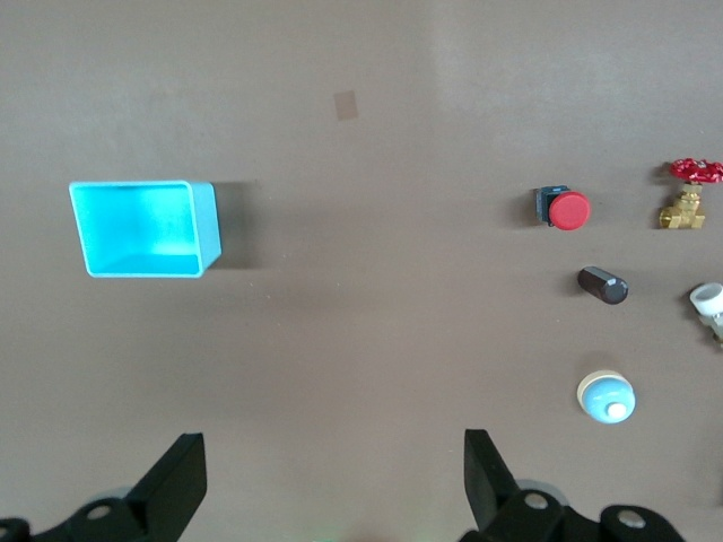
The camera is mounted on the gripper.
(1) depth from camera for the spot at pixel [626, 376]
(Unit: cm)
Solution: ~55.5 centimeters.
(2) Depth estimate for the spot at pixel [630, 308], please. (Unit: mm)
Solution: ~529 millimeters.
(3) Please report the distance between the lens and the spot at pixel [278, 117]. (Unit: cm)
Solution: ~50.8 centimeters.
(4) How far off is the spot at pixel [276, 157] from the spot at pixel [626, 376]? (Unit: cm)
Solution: ~51.8 centimeters.
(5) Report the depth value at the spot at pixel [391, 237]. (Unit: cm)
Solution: ~53.5 centimeters.
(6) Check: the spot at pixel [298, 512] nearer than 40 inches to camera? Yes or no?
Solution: Yes.
